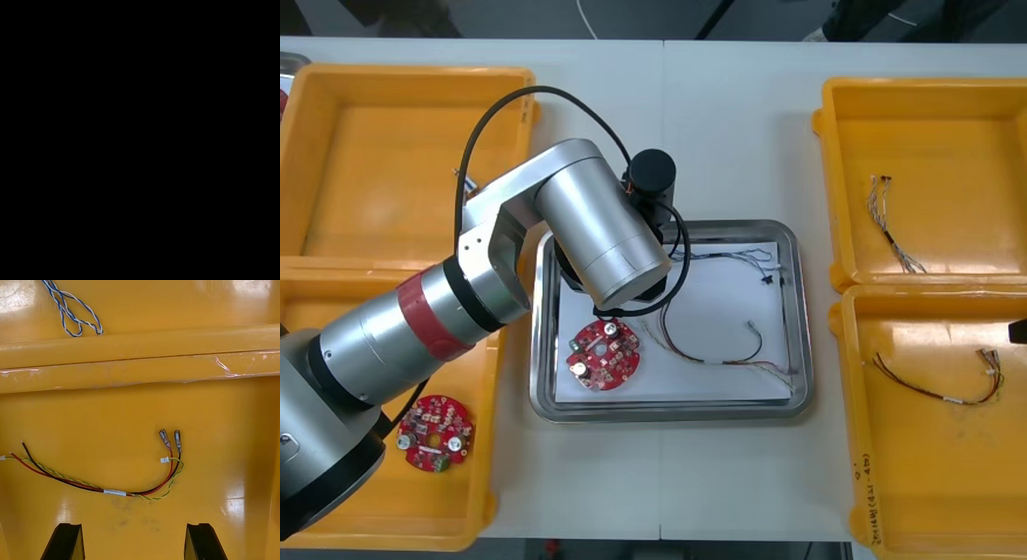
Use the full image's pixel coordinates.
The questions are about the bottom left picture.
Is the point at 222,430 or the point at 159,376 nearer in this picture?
the point at 159,376

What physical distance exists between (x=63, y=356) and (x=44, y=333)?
74mm

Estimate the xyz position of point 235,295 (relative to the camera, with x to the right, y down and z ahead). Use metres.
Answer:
(0.080, -0.104, 0.192)

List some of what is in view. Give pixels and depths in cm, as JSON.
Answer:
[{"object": "bin", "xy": [140, 407], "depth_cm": 21.5}]

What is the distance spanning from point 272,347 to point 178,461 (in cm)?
12.8

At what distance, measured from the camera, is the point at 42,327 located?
19.4 centimetres

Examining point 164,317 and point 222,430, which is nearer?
point 164,317

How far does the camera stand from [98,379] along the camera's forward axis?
0.147 meters

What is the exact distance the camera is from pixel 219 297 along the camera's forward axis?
19.2 centimetres

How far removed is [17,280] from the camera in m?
0.184

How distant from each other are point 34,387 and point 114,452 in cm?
10.5

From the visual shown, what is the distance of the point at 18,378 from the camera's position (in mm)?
145

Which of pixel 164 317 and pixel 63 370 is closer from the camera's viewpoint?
pixel 63 370

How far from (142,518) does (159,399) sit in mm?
132

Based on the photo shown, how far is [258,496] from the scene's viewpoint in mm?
245

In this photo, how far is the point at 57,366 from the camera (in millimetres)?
143

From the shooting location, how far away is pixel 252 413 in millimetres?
219

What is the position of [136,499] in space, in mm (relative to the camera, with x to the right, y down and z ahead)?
(-4, 83, 243)
